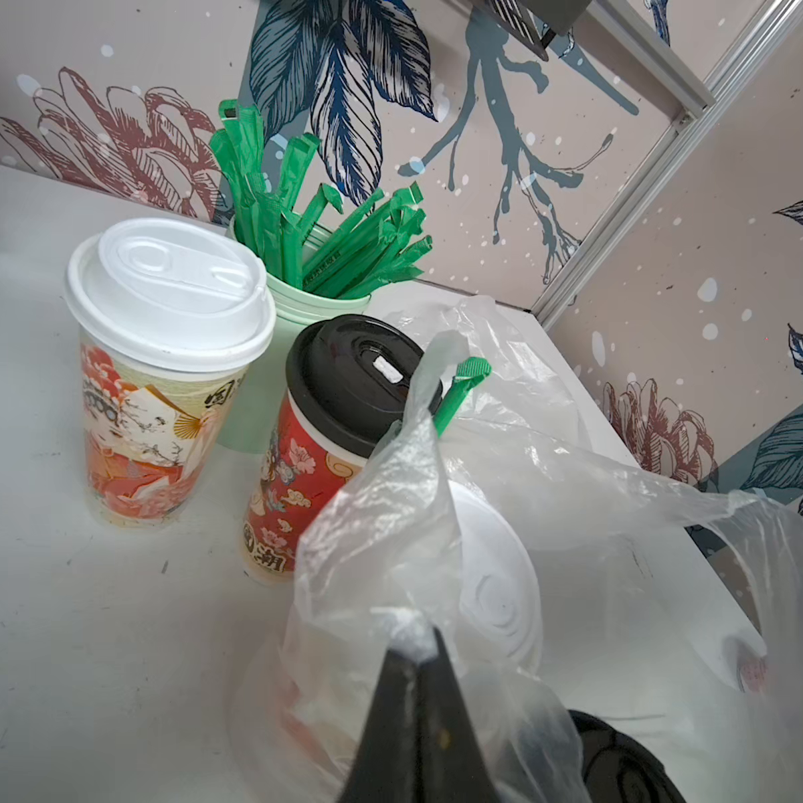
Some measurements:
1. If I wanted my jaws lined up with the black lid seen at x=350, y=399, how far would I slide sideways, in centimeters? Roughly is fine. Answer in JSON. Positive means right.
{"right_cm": -3}
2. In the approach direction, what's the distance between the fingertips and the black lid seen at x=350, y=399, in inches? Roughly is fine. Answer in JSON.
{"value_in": 5}
